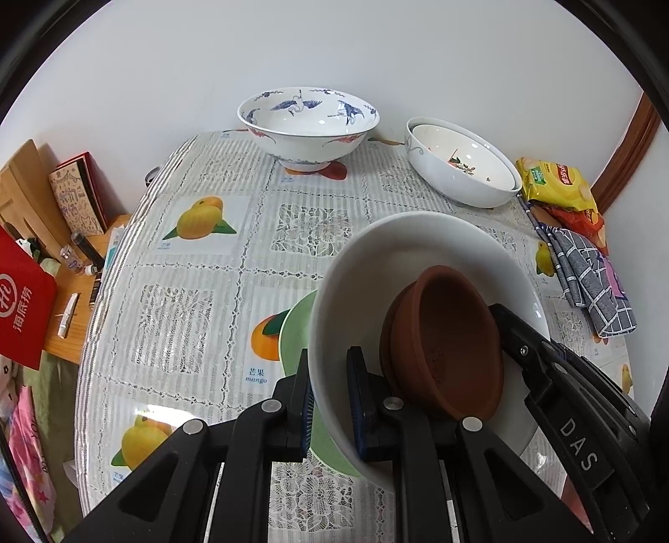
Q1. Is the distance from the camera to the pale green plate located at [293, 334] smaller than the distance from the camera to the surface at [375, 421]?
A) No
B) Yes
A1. A

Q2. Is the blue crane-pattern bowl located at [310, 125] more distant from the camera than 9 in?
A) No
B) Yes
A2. B

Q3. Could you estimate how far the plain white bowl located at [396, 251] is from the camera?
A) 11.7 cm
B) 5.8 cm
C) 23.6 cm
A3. A

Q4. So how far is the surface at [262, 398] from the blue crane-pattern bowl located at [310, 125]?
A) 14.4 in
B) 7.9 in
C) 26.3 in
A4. A

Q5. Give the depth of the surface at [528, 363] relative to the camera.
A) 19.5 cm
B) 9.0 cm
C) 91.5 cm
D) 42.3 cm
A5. B

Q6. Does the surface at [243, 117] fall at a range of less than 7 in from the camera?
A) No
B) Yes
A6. A

